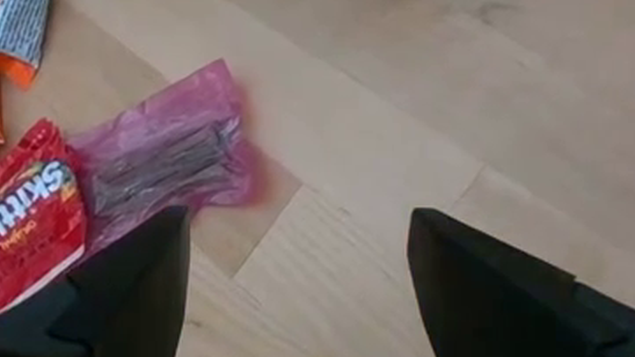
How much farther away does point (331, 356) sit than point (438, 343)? approx. 118mm
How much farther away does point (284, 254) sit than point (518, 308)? approx. 152mm
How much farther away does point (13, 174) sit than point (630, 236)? approx. 49mm
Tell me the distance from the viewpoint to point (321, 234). approx. 226mm
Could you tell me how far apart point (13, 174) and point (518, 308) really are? approx. 245mm
